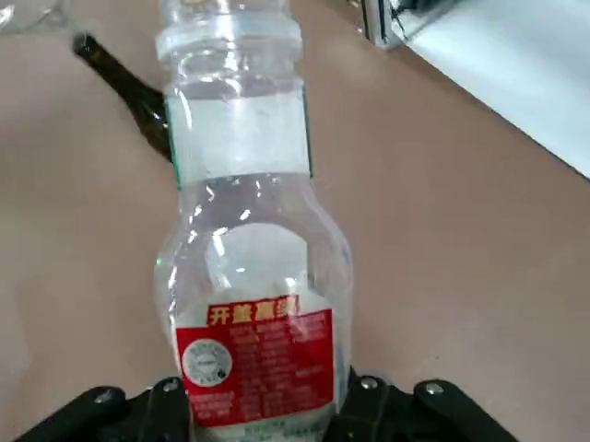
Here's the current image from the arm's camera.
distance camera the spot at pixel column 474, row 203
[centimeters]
49.8 cm
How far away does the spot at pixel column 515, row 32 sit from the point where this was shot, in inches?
22.4 in
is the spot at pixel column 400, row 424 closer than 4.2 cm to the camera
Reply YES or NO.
NO
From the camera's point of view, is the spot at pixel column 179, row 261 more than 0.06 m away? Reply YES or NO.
YES
